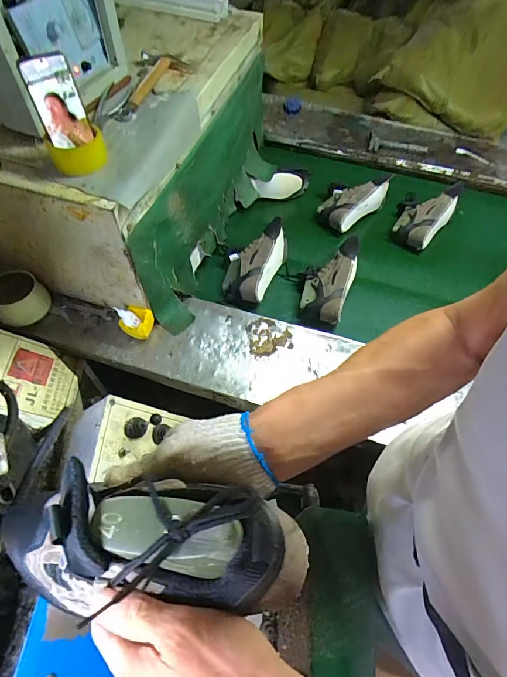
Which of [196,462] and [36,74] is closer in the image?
[196,462]

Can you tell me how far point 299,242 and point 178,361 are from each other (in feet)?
1.716

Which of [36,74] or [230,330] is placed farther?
[230,330]

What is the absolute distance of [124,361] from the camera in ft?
2.897

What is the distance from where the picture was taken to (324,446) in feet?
1.096

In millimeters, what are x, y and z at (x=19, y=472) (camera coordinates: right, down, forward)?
(-435, 248, 705)

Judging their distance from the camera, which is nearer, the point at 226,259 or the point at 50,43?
the point at 50,43

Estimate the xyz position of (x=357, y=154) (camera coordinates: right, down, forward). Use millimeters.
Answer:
(355, -629, 1293)

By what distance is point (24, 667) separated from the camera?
45.4 centimetres

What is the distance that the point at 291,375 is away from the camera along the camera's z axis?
0.882 meters

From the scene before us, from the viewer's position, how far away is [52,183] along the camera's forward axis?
2.216ft

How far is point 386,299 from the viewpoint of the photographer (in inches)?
42.51

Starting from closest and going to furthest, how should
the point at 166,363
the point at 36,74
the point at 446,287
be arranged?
1. the point at 36,74
2. the point at 166,363
3. the point at 446,287

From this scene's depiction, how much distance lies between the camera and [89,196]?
0.664 m

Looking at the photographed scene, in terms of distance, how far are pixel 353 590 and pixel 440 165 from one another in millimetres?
1274

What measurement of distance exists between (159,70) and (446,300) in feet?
3.146

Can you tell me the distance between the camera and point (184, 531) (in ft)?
0.722

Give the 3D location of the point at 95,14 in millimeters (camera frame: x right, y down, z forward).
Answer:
(-326, -667, 774)

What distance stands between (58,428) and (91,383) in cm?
23.7

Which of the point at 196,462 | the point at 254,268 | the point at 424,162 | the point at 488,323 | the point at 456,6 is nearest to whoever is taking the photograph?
the point at 196,462

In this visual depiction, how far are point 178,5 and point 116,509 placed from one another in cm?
136.8

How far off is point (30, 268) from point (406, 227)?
1.020 metres

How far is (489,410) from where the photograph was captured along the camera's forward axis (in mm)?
297
